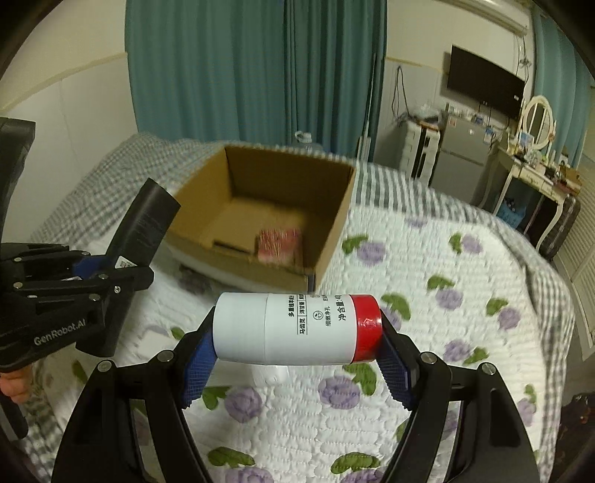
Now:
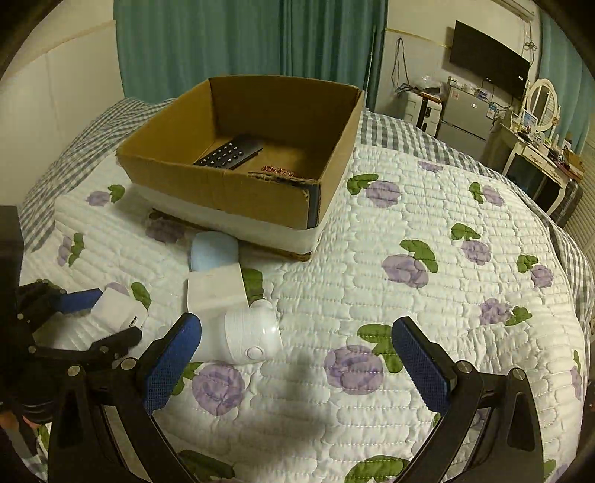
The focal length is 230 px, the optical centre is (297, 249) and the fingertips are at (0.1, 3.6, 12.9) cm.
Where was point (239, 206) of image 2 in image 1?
[256, 277]
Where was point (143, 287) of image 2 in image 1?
[181, 331]
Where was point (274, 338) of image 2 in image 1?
[283, 371]
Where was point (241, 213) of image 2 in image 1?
[257, 280]
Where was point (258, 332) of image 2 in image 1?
[273, 368]
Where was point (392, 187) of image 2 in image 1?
[379, 247]
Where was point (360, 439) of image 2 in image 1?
[342, 439]
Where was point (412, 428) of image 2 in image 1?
[380, 434]
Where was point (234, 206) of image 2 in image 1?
[252, 276]
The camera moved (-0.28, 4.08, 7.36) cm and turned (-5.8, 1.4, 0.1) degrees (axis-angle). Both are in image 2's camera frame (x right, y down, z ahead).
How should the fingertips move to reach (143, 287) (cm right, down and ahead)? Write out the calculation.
Match in image 1: (181, 331)
Lens distortion: too large to triangulate
Estimated depth ≈ 19.0 cm
Right of the camera ≈ -15.4 cm
Down from the camera ≈ 3.7 cm
Offset = (right, down, depth) - fingertips = (-15.4, 3.7, 19.0) - (0.1, 3.6, 12.9) = (-15.5, 0.1, 6.1) cm
Between the fingers? no
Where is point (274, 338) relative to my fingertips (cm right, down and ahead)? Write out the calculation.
Match in image 1: (283, 371)
Lens distortion: too large to triangulate
Estimated depth ≈ 15.1 cm
Right of the camera ≈ -1.6 cm
Down from the camera ≈ 6.2 cm
Offset = (right, down, depth) - fingertips = (-1.6, 6.2, 15.1) - (0.1, 3.6, 12.9) = (-1.7, 2.6, 2.2) cm
Between the fingers? no
